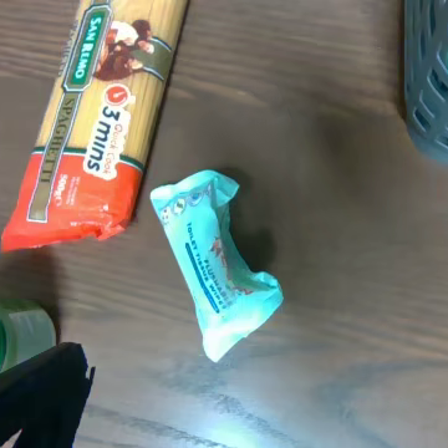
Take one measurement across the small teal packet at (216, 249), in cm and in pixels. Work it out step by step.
Actual size: about 11.6 cm
Edge pixels: (191, 175), (247, 335)
Size in the image = sqrt((247 - 191)^2 + (335 - 175)^2) = 170 px
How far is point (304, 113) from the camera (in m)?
0.334
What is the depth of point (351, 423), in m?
0.279
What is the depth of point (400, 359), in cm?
28.8
